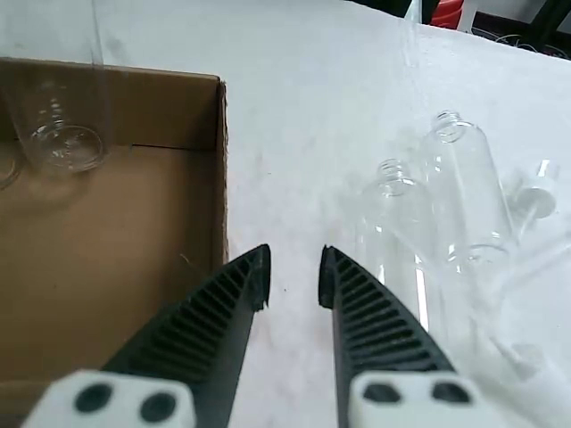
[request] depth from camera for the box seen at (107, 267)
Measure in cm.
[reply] Approx. 20.6 centimetres.
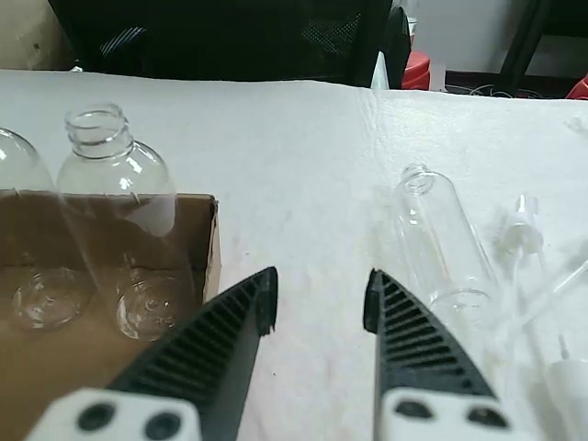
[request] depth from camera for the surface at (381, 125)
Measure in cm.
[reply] Approx. 38.0 centimetres.
